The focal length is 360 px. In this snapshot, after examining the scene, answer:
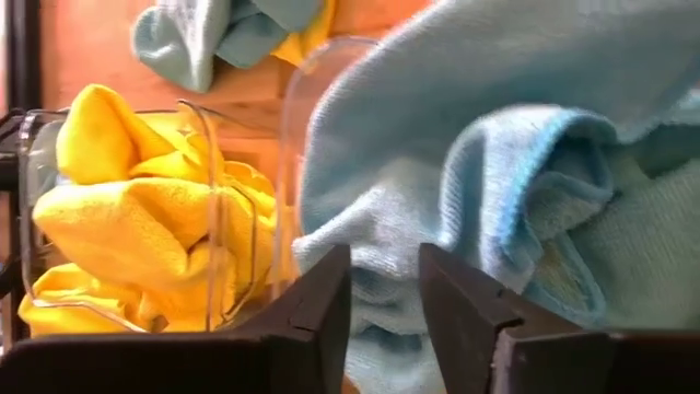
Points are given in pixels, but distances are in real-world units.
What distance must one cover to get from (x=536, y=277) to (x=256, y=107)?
0.262 meters

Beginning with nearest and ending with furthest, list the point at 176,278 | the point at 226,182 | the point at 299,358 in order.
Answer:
the point at 299,358
the point at 176,278
the point at 226,182

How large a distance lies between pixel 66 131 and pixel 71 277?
0.243 metres

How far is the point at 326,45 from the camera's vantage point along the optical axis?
0.897 feet

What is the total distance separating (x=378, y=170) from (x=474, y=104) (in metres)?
0.050

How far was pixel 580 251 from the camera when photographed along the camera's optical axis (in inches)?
5.30

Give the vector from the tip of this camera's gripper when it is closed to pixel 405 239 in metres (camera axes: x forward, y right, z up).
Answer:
(0.026, 0.008, 0.003)

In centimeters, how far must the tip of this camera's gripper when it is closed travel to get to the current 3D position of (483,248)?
3.4

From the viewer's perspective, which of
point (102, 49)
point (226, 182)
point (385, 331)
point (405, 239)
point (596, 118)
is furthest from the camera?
point (102, 49)

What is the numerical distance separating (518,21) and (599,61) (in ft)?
0.096

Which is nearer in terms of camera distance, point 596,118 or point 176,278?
point 596,118

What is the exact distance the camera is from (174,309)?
0.862ft

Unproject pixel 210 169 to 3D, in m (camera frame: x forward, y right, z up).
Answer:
(0.270, -0.112, 0.022)

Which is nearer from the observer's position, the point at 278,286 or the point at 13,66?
the point at 278,286

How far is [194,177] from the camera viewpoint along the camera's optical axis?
0.805 feet

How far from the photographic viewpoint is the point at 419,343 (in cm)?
15.5

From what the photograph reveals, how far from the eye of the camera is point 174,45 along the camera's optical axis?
0.335 m

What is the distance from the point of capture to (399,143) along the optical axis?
0.528ft

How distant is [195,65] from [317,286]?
0.297 m

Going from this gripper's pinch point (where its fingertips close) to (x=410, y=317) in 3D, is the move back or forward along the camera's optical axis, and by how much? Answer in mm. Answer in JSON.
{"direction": "forward", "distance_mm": 41}

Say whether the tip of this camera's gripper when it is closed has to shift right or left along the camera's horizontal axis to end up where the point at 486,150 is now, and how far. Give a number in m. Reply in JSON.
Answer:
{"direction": "right", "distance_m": 0.034}

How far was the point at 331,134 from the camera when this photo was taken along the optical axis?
0.531ft

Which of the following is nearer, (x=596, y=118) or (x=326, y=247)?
(x=596, y=118)

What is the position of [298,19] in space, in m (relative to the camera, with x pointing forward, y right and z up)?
(0.249, -0.042, 0.126)

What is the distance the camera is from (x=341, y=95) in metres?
0.153

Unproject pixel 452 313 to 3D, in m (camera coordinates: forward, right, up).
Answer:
(0.079, 0.021, -0.026)

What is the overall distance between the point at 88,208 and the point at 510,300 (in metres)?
0.240
